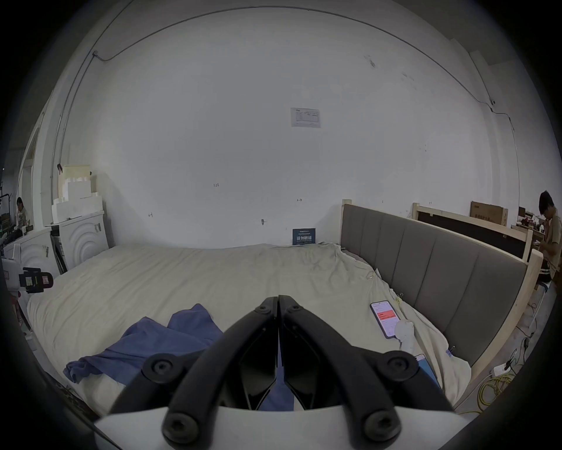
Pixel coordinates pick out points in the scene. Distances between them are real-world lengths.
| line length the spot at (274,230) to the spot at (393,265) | 33.4 inches |
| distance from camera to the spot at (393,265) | 22.2 inches |
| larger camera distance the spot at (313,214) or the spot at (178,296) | the spot at (313,214) |
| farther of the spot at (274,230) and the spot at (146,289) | the spot at (274,230) |
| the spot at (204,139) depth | 41.6 inches |
